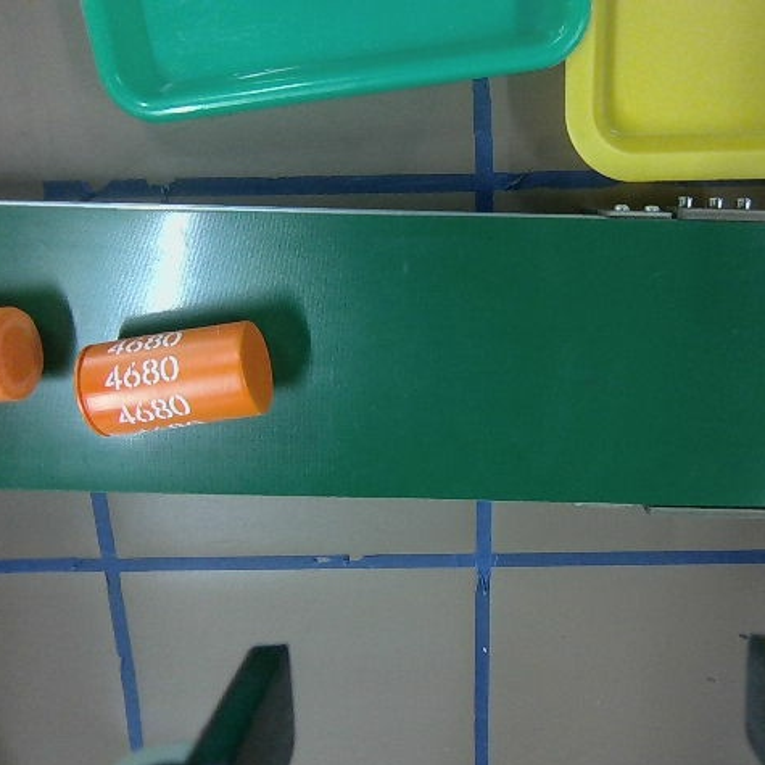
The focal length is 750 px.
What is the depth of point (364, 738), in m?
0.53
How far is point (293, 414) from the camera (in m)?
0.39
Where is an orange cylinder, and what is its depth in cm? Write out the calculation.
Position in the image: (174, 379)
Edge pixels: (76, 393), (270, 365)
Span in the image = √((270 - 76)² + (393 - 365)²) = 196 px
Actual span ≈ 9.1 cm
Distance = focal length × actual span / span in the image = 750 × 9.1 / 196 = 34.8 cm
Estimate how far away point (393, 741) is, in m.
0.53
